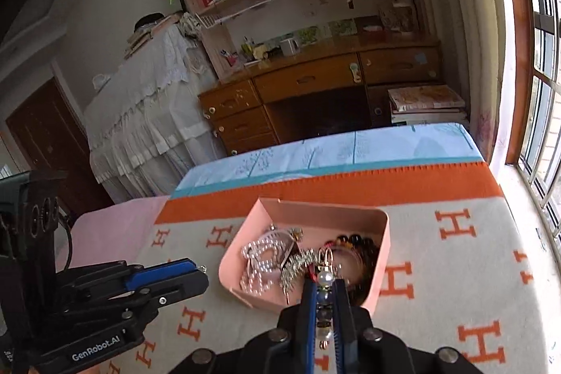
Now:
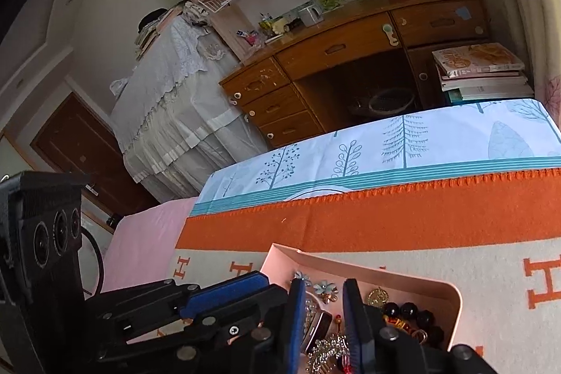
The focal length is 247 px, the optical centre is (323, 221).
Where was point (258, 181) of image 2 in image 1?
[237, 172]
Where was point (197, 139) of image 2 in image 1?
[167, 146]
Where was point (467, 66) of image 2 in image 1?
[414, 102]
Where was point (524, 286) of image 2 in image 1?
[437, 226]
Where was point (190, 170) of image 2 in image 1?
[154, 176]
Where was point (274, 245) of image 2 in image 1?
[259, 201]
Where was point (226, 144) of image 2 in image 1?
[193, 155]
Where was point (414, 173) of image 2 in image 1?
[359, 165]
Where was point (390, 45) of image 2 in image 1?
[353, 81]
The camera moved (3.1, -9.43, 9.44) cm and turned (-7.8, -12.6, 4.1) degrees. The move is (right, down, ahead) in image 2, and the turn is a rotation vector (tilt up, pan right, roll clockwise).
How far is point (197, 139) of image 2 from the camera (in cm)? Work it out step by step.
Match in image 1: (167, 146)
Lens distortion: too large to triangulate
Depth ≈ 121.9 cm
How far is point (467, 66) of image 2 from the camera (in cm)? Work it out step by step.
Match in image 1: (414, 102)
Lens distortion: too large to triangulate
Depth ≈ 46.8 cm
